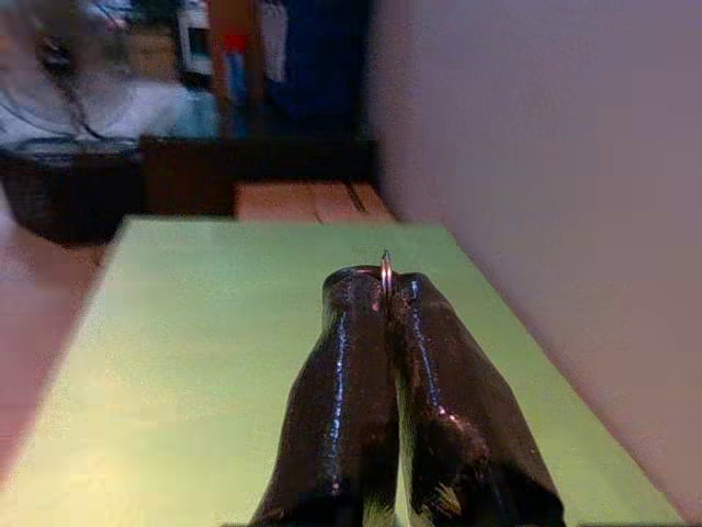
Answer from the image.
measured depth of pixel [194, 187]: 36 inches
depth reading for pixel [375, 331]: 3 inches
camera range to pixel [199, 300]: 18 inches
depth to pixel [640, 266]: 13 inches
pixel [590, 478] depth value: 12 inches
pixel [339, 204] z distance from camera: 35 inches
